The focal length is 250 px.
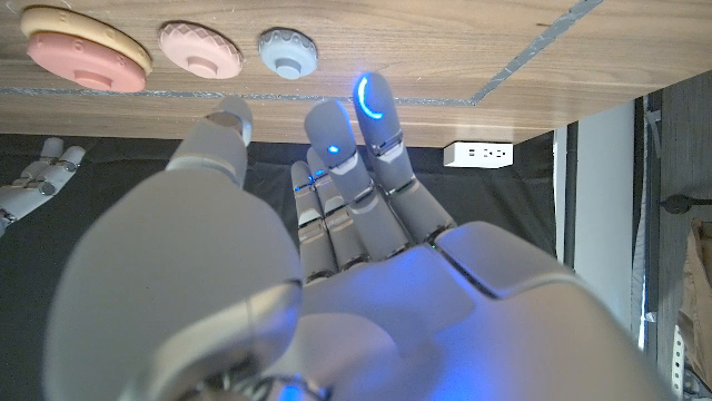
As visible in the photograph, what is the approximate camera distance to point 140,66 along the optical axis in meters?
0.272

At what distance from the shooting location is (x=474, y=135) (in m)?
0.537

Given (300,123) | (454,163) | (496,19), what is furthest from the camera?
(454,163)

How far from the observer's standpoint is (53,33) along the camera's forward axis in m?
0.218

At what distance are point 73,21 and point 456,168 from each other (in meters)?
0.681

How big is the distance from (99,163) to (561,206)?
1.124m

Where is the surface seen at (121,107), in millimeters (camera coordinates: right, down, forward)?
(-402, -159, 437)

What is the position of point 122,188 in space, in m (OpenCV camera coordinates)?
(-0.569, -0.040, 0.622)

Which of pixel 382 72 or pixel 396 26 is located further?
pixel 382 72

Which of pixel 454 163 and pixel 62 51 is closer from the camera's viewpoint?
pixel 62 51

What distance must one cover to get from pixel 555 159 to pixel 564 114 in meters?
0.214

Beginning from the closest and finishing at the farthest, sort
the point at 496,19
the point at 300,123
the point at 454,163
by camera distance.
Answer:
the point at 496,19
the point at 300,123
the point at 454,163

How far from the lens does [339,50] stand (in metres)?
0.268

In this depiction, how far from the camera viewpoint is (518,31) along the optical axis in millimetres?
232

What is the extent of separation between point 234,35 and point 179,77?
0.140 m

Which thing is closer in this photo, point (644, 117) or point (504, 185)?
point (504, 185)

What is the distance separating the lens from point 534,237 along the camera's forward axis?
60.0 centimetres

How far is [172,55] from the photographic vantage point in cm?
25.2

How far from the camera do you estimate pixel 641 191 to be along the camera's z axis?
1364 mm

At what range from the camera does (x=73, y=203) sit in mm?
623

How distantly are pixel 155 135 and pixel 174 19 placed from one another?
0.480 metres

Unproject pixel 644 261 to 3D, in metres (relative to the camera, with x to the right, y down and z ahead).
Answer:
(1.578, 0.271, 1.335)

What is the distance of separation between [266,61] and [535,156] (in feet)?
2.091
